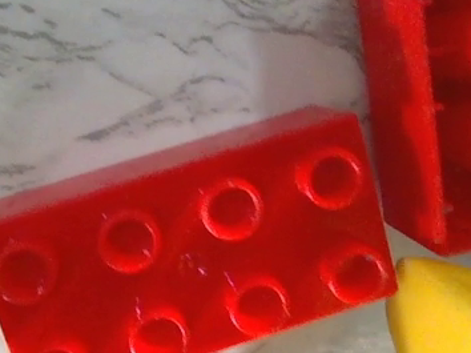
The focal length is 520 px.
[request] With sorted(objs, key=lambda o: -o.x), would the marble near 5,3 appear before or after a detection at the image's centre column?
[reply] after
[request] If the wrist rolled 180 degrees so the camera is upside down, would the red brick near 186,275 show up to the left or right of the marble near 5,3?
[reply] left
